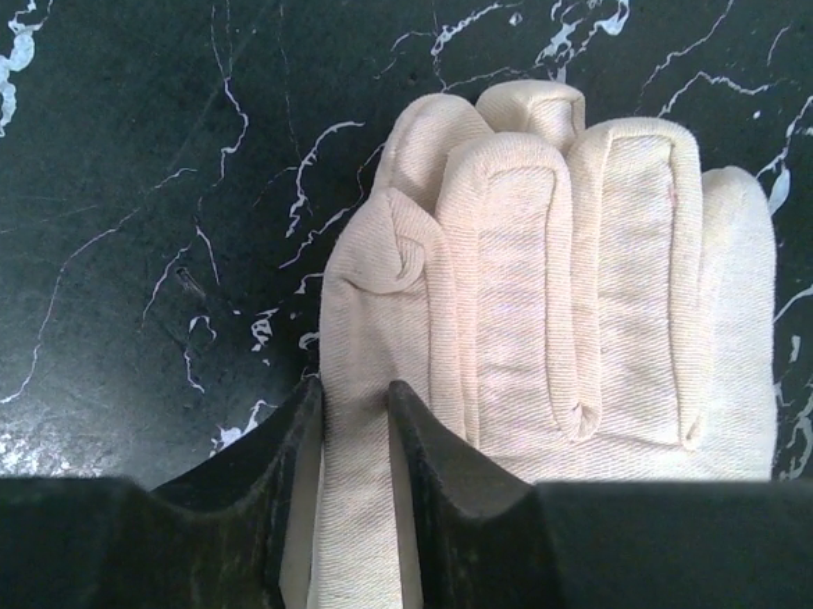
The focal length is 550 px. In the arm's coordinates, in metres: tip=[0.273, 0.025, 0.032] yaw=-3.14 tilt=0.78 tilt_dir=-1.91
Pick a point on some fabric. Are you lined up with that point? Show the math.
Fabric: pixel (564, 284)
Spot straight below the gripper: (354, 391)
Gap right in the picture: about 0.055 m
Gap up in the picture: about 0.029 m
Picture right, in the arm's axes = (cos(yaw), sin(yaw)) = (cos(-3.14), sin(-3.14)) = (-1.000, -0.002)
Picture up, in the arm's axes = (-sin(yaw), cos(yaw)) = (0.002, -1.000)
Move = gap right * picture right + gap up * picture up = 0.055 * (-1.000, -0.002) + 0.029 * (0.002, -1.000) = (-0.055, -0.029) m
Target = tip + move = (0.273, 0.025) + (-0.055, -0.029) = (0.218, -0.004) m
Length of the move = sqrt((-0.055)^2 + (-0.029)^2) = 0.062 m
Lined up (within 0.02 m)? 0.062 >= 0.02, so no
